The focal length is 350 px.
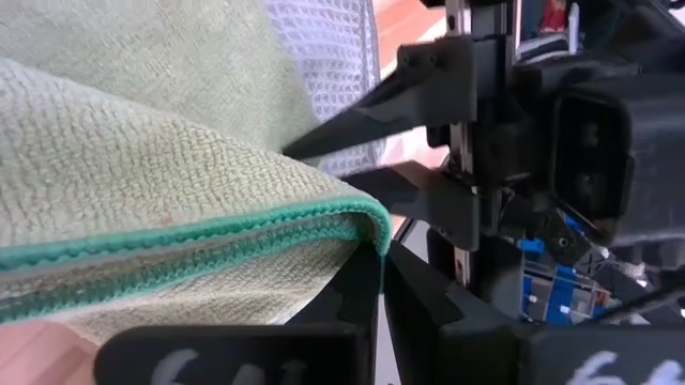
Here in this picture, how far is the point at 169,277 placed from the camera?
0.081m

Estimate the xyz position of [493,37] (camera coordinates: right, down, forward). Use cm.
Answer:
(5.6, -6.0, 13.0)

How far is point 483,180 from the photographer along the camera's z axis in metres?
0.145

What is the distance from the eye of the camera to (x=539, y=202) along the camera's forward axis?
13.7cm

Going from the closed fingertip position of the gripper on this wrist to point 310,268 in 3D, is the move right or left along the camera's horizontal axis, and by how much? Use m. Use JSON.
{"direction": "left", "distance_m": 0.020}

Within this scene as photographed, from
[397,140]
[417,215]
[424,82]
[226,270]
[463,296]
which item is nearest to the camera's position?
[463,296]

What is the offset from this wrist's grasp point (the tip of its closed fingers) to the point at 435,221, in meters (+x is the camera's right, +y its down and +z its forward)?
(0.030, -0.007, 0.047)

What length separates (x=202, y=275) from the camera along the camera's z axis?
0.287 ft

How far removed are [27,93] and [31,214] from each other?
0.025 metres

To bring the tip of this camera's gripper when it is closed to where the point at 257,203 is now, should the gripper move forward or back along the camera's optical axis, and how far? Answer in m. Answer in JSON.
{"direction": "back", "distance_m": 0.026}

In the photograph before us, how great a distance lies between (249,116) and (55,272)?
0.089 metres

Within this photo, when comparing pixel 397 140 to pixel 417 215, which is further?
pixel 397 140

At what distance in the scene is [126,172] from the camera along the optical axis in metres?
0.077

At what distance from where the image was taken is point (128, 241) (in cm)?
7.3

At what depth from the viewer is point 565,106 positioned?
0.116m

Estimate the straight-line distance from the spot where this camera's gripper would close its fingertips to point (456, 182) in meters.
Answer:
0.062

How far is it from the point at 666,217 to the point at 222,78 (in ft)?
0.491

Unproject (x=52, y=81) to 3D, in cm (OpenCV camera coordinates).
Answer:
(-6.3, -2.5, 7.4)

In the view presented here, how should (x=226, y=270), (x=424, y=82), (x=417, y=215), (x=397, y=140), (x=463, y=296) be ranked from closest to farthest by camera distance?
(x=463, y=296)
(x=226, y=270)
(x=424, y=82)
(x=417, y=215)
(x=397, y=140)

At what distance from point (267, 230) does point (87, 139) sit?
44 millimetres

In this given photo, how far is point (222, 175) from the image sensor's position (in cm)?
8.3

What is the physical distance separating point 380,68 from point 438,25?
11.5cm

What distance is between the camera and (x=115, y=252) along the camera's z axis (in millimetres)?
72

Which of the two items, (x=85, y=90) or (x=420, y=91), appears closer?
(x=85, y=90)

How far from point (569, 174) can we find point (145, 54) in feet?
0.469

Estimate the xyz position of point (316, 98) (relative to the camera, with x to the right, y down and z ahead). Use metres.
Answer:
(-0.016, -0.053, 0.189)

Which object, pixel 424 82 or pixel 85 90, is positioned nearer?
pixel 85 90
